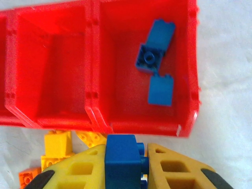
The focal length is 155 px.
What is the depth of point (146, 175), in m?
0.074
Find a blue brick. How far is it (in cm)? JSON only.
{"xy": [122, 160], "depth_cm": 7.1}
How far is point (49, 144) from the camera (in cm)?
25.5
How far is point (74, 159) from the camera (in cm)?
7.1
